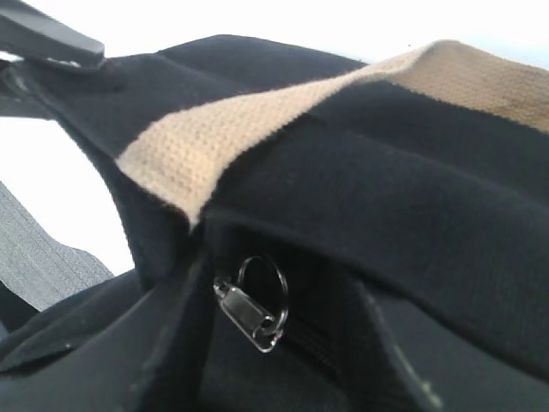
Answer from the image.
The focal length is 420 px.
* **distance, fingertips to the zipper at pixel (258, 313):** 13 mm.
